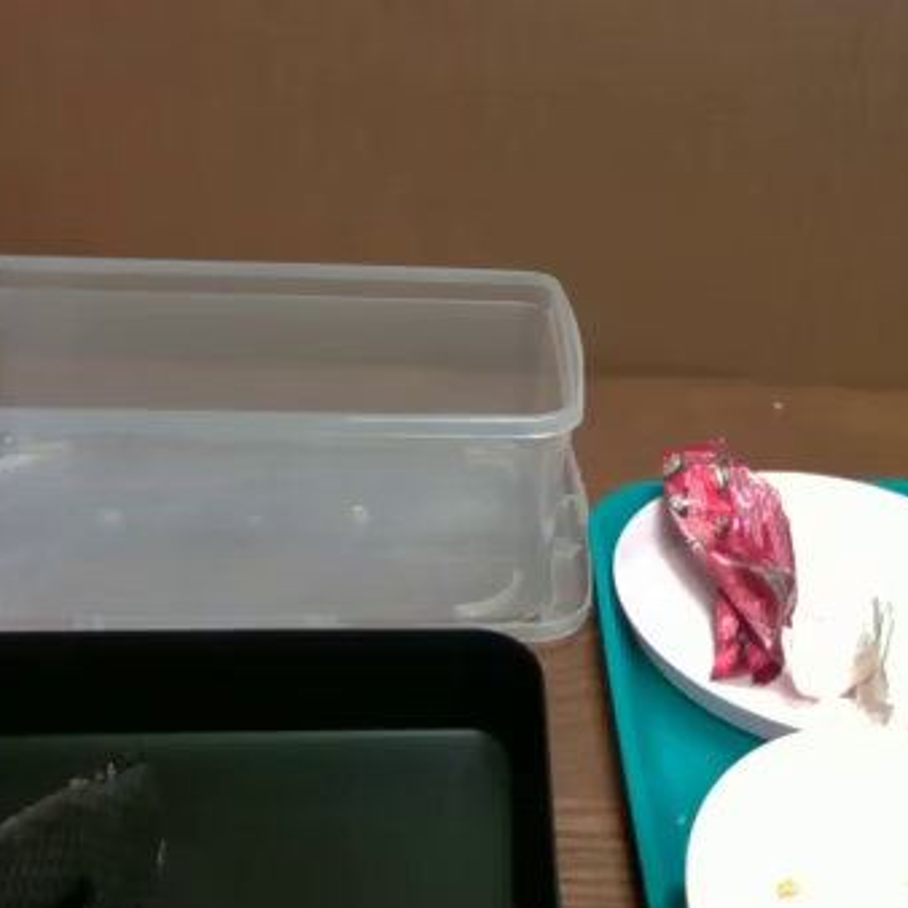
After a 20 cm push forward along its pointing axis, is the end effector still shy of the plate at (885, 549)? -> Yes
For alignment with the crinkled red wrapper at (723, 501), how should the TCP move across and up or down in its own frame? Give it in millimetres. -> 66 mm to the right; 112 mm down
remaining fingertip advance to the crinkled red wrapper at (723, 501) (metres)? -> 0.290 m
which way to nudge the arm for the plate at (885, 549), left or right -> Right
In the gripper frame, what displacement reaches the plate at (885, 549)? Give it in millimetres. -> 147 mm to the right; 141 mm down; 295 mm forward
